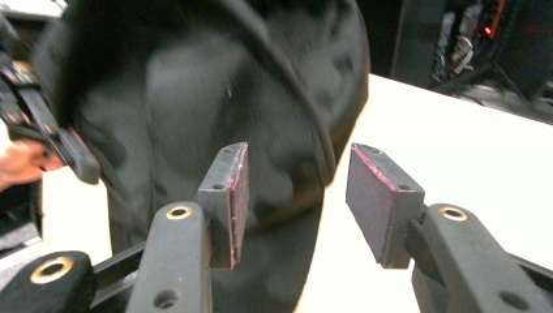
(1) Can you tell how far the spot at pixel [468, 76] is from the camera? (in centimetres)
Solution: Roughly 158.7 centimetres.
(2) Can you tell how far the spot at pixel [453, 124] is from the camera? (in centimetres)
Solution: Roughly 41.2 centimetres.
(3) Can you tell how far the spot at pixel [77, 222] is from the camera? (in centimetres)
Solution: Roughly 36.2 centimetres.
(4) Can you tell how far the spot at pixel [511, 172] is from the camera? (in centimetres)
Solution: Roughly 32.5 centimetres.
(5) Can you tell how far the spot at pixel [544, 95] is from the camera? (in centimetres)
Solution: Roughly 144.4 centimetres.
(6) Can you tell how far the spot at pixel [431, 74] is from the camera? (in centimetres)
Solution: Roughly 148.2 centimetres.
